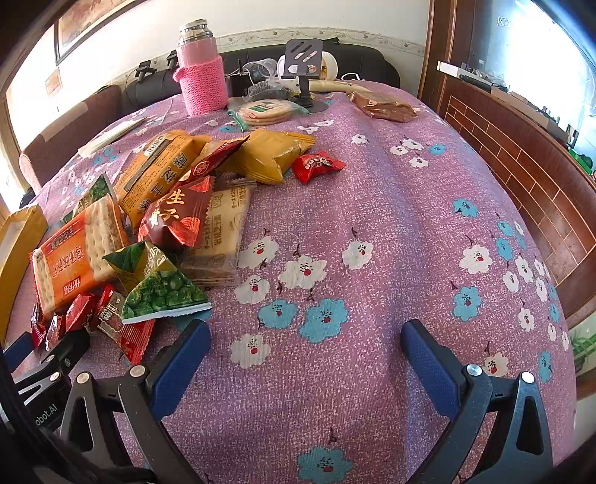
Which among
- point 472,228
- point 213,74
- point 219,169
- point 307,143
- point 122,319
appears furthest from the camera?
point 213,74

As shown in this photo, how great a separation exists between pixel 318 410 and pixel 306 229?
106 mm

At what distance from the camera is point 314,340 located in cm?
10.6

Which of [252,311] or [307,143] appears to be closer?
[252,311]

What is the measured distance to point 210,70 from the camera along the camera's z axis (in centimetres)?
24.6

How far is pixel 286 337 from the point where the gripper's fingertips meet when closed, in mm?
24

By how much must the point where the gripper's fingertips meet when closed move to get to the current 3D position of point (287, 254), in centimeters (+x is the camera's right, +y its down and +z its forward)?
(-1.1, -3.8, 0.8)

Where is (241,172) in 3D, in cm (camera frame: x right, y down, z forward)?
(-5.0, -6.8, 17.2)

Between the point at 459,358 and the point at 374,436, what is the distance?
0.195 feet

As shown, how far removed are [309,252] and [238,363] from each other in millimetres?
75

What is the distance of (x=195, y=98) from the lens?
0.904 ft

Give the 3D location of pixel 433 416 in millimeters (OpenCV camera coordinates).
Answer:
(58, 73, 72)

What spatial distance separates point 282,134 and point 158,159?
0.369 ft

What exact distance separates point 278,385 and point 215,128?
299 mm

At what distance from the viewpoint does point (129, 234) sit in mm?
148

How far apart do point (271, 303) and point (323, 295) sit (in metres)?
0.028

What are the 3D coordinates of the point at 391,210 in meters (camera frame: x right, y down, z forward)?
(0.062, -0.032, 0.152)

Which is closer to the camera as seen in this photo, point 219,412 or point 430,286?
point 219,412

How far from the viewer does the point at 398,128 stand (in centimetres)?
23.7

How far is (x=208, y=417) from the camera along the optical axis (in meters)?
0.081

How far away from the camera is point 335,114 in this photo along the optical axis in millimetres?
266

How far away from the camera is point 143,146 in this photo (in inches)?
9.45

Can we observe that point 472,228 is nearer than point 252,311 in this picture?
No

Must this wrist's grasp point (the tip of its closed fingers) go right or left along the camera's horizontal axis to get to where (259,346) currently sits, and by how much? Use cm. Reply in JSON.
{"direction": "left", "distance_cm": 2.3}

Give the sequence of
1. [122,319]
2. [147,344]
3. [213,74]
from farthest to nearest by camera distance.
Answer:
[213,74] → [147,344] → [122,319]

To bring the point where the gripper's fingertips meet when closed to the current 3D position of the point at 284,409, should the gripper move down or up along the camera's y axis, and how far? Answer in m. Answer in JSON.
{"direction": "down", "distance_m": 0.031}

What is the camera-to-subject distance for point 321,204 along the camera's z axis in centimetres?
16.0
